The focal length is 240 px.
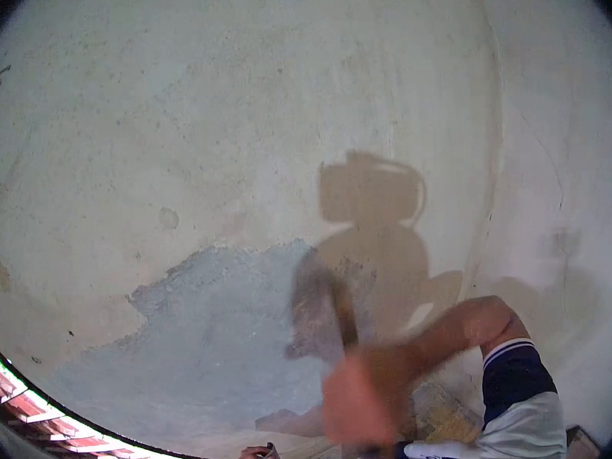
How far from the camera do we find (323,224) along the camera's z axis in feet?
0.753

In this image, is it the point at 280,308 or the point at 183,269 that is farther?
the point at 280,308

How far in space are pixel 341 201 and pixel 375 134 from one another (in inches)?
2.98

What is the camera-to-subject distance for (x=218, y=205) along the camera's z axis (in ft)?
0.557

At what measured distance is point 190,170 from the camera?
0.487 ft

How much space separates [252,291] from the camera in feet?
0.722

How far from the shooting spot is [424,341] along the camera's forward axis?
0.240m

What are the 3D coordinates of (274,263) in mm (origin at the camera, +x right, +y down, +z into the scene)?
(-30, 31, 219)

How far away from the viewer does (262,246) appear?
0.673 feet

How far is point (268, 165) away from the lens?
0.580 ft

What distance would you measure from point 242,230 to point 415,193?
0.218m

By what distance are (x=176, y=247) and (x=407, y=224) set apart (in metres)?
0.273

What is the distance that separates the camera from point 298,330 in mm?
281

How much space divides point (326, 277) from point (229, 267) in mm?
114

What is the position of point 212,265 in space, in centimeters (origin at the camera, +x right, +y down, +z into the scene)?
(-7.9, 3.0, 18.8)

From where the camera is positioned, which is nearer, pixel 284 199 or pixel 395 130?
pixel 284 199

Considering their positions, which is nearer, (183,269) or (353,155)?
(183,269)

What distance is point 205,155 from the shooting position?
0.493ft

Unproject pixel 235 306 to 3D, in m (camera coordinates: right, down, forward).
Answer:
(-0.069, 0.075, 0.217)

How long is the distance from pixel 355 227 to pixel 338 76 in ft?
0.503

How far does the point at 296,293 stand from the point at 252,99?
0.633 feet
